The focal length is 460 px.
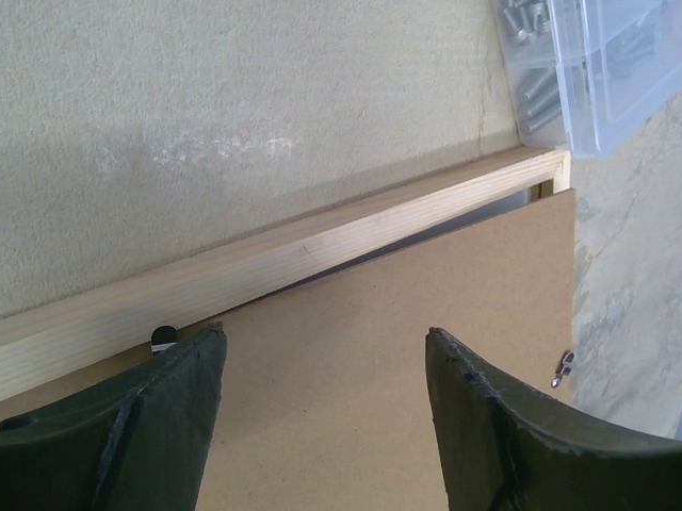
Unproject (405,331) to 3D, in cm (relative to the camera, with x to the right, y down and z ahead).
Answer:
(2.7, 3.2, 19.3)

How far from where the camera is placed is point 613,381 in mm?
395

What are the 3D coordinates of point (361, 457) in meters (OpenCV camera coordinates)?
(0.009, 0.089, 0.200)

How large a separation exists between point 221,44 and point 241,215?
57 mm

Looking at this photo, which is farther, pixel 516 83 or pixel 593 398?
pixel 593 398

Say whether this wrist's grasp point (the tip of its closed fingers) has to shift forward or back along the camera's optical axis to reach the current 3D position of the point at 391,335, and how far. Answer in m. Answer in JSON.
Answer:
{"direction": "forward", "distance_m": 0.042}

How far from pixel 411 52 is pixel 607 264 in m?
0.238

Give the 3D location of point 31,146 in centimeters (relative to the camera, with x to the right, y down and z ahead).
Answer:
(-8.5, -3.0, 12.7)

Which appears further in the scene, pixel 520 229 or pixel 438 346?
pixel 520 229

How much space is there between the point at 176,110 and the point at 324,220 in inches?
2.50

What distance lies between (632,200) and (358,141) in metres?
0.251

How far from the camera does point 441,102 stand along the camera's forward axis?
8.03 inches

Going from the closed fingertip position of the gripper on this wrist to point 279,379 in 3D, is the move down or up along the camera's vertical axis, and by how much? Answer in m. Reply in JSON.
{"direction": "down", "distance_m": 0.020}

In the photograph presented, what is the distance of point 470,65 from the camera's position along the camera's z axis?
0.207 metres

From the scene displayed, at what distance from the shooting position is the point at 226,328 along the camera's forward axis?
0.499ft

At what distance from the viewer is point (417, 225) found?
0.187 metres

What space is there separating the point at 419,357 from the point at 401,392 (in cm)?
1.8

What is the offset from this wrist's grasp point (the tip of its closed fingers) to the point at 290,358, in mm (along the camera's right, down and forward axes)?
(-14, 12, 21)

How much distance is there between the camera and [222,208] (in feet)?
0.528

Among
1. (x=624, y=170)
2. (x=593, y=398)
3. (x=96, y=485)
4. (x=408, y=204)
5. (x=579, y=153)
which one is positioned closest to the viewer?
(x=96, y=485)

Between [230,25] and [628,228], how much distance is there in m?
0.317

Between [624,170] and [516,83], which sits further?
[624,170]

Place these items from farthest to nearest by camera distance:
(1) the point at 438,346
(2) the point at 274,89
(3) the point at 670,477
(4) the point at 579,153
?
(4) the point at 579,153 > (2) the point at 274,89 > (1) the point at 438,346 > (3) the point at 670,477

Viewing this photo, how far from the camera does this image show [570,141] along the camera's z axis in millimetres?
209

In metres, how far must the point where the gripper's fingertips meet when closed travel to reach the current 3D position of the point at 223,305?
0.035

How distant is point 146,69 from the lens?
0.451ft

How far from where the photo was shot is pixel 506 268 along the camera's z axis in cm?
21.2
